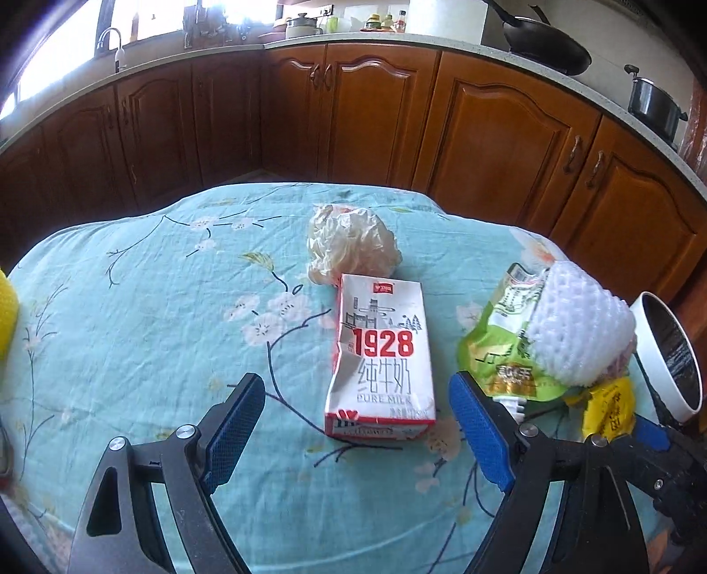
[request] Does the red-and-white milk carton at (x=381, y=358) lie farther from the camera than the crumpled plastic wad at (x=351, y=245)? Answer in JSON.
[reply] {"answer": false}
